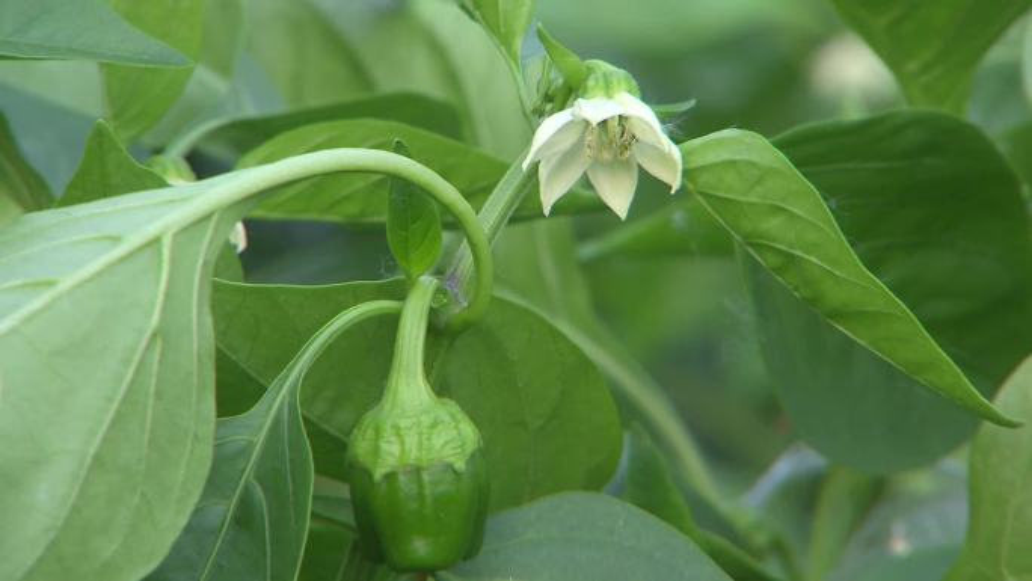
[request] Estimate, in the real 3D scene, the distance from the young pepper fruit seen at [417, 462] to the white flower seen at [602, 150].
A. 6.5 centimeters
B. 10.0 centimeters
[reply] A. 6.5 centimeters
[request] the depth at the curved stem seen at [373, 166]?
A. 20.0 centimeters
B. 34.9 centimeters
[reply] B. 34.9 centimeters
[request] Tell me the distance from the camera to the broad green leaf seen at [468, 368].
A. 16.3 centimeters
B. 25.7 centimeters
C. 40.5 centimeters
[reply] C. 40.5 centimeters
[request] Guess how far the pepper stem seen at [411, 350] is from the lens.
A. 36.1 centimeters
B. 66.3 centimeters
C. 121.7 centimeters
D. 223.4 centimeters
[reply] A. 36.1 centimeters
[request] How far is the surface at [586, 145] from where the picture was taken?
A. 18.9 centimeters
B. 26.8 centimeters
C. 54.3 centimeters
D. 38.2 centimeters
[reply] D. 38.2 centimeters
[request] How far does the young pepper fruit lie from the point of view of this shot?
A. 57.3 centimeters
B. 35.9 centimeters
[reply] B. 35.9 centimeters
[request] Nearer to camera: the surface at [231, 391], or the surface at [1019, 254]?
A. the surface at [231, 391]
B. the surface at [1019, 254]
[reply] A. the surface at [231, 391]
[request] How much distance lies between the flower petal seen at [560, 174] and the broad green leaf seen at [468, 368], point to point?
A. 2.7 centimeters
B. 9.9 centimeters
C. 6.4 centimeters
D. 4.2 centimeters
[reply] D. 4.2 centimeters
